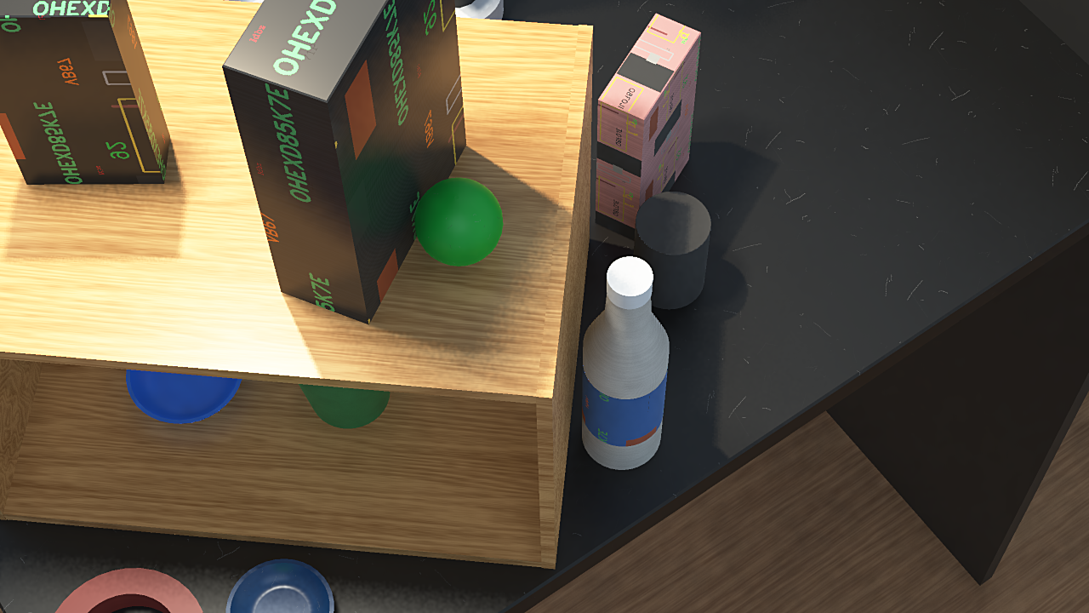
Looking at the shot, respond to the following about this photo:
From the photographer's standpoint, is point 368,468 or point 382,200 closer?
point 382,200

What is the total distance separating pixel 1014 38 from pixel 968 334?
0.49 metres

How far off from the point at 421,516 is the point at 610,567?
39.77 inches

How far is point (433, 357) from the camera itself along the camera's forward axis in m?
1.14

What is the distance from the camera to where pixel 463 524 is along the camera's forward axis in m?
1.36

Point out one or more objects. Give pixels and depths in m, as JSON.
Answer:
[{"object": "box", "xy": [346, 136], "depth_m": 0.996}, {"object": "ball", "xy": [458, 221], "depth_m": 1.128}]

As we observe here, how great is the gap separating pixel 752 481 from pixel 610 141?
108.8 cm

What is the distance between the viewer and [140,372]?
1418 millimetres

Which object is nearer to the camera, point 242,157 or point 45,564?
point 242,157

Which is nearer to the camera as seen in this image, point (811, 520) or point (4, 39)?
point (4, 39)

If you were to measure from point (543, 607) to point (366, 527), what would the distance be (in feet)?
3.25

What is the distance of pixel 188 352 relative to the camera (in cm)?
114.3

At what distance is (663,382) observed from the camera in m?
1.31

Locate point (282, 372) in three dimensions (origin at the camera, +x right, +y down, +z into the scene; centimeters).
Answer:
(-16.0, 4.0, 113.5)

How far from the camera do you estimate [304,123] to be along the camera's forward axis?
97.8 cm

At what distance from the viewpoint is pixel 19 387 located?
138.6cm

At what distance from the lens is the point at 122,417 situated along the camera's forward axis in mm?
1412

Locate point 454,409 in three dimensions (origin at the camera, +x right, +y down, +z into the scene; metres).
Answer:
(-0.068, 0.078, 1.413)
